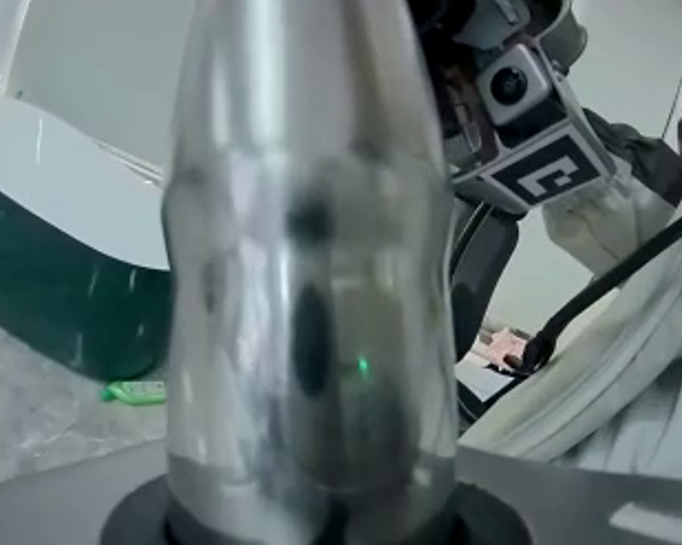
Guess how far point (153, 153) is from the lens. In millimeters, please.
~1450 millimeters
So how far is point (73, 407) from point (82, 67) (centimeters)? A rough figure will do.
~172 centimeters
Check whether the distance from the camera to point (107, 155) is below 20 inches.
no
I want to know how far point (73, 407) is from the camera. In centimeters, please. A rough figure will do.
~81 centimeters
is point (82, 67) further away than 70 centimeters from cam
yes
